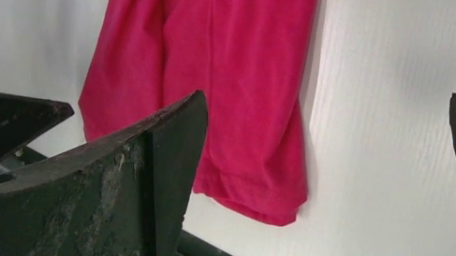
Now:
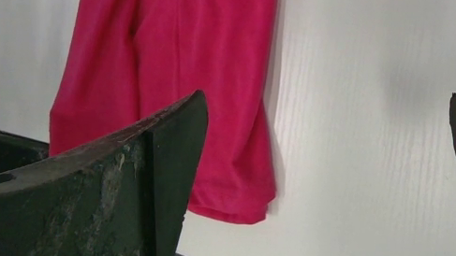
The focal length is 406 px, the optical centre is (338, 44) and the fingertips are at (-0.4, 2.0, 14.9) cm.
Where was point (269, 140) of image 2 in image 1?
[303, 140]
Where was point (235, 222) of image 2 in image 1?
[265, 222]
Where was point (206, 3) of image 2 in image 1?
out of view
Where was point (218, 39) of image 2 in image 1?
[254, 30]
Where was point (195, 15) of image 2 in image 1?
[230, 2]
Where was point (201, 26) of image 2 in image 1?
[237, 15]
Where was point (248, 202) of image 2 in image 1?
[278, 203]
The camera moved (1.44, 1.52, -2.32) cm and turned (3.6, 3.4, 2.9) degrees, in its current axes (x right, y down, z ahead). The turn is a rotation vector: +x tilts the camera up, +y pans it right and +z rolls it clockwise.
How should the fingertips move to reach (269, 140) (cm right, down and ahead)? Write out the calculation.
Match in image 1: (303, 140)
Lens distortion: small
Without the rotation = (303, 140) rotated by (-3.6, -3.4, -2.9) degrees = (283, 170)
Disparity in y = 170 - 140 = 30 px
Pixels from centre = 170 - 44 = 126 px
Depth = (focal length * move down - pixels from centre * move ahead) / disparity = (406 * 1.52 - 126 * (-2.32)) / 30 = (617.12 - (-292.32)) / 30 = 909.44 / 30 = 30.3 cm
Right of the camera = (x - centre x) * depth / focal length = (269 - 338) * 30.3 / 406 = -5.1 cm
Down from the camera = (y - centre y) * depth / focal length = (140 - 44) * 30.3 / 406 = 7.2 cm
Offset = (right, down, depth) - fingertips = (-5.1, 7.2, 30.3) - (-0.4, 2.0, 14.9) = (-4.7, 5.2, 15.4) cm
If I closed now, would that point be between the fingertips? no
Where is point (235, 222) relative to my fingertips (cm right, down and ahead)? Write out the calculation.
Match in image 1: (265, 222)
Lens distortion: small
Without the rotation = (265, 222) rotated by (-3.6, -3.4, -2.9) degrees = (247, 260)
Disparity in y = 260 - 222 = 38 px
Pixels from centre = 260 - 44 = 216 px
Depth = (focal length * move down - pixels from centre * move ahead) / disparity = (406 * 1.52 - 216 * (-2.32)) / 38 = (617.12 - (-501.12)) / 38 = 1118.24 / 38 = 29.4 cm
Right of the camera: about -7.5 cm
Down from the camera: about 13.1 cm
Offset = (right, down, depth) - fingertips = (-7.5, 13.1, 29.4) - (-0.4, 2.0, 14.9) = (-7.1, 11.1, 14.5) cm
If I closed now, would that point be between the fingertips? no
